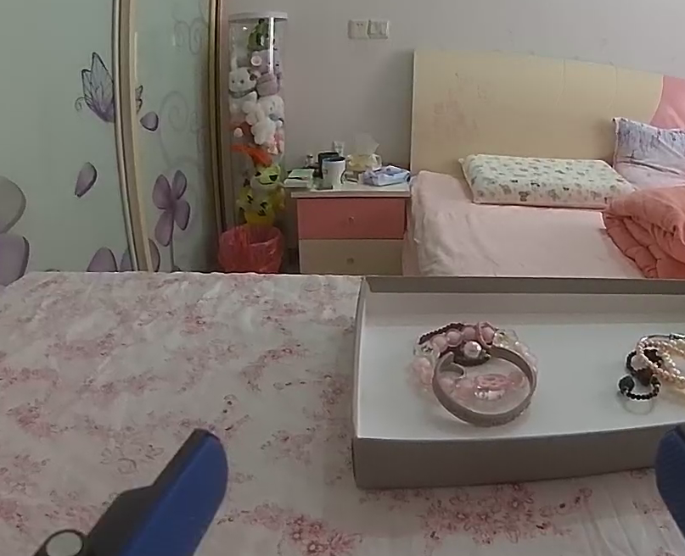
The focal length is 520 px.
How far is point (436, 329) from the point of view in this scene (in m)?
0.412

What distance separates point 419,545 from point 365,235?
1892 millimetres

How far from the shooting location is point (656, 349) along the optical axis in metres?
0.340

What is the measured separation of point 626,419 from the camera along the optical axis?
11.48 inches

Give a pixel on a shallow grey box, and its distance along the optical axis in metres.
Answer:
[581, 459], 0.243 metres

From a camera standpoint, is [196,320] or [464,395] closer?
[464,395]

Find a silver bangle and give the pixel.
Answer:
(484,391)

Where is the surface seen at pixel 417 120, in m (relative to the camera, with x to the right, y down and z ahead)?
(0.309, -0.686, 2.182)

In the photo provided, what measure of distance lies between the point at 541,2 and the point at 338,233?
1.390 meters

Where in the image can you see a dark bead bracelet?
(641,387)

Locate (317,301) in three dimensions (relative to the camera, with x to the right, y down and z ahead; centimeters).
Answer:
(-2.4, 2.1, 47.8)

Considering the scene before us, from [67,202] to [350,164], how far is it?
1.262 meters

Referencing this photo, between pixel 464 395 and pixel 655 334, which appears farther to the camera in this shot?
pixel 655 334

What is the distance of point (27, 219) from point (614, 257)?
157.7cm

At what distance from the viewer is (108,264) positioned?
1.462 m

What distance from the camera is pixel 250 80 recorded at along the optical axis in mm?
2041

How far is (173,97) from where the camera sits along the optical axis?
1815 mm

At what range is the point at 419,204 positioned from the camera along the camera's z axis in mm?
1911

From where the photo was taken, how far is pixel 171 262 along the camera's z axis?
1883 mm

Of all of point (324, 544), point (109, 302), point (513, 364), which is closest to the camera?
point (324, 544)

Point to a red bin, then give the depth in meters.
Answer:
(250, 252), 2.040 meters

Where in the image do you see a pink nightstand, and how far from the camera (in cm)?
[352, 226], 208.2 cm
